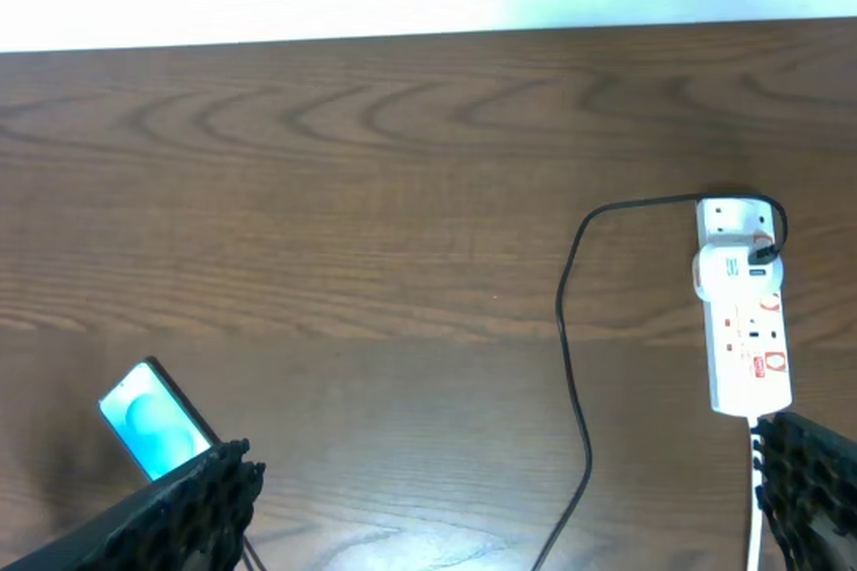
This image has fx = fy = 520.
- gripper tip distance to the white socket strip: 43 centimetres
